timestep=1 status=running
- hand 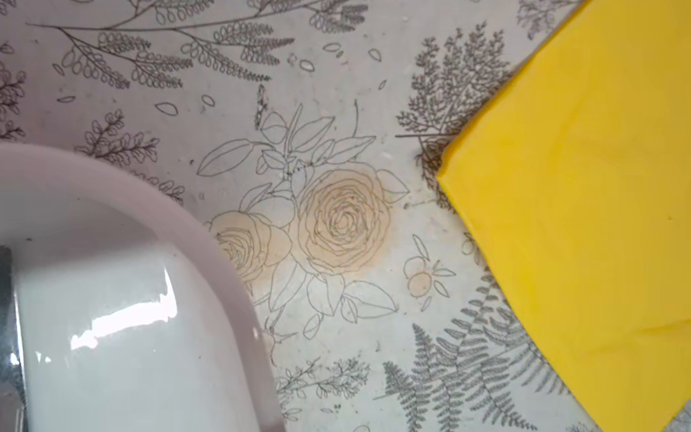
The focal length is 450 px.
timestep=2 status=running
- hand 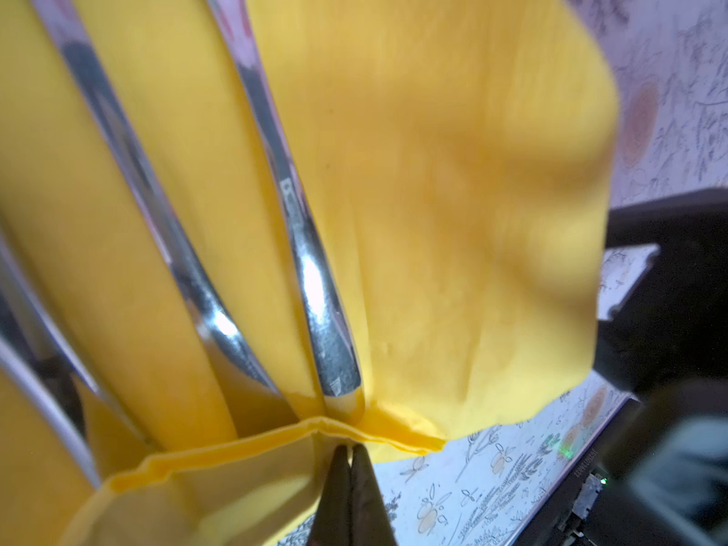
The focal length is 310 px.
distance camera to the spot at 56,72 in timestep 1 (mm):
116
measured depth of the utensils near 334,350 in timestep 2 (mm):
81
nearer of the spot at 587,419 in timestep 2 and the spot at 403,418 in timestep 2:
spot at 403,418 in timestep 2
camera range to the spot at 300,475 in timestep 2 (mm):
81
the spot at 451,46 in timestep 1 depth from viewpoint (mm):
170
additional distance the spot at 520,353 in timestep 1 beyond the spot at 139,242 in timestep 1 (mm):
92
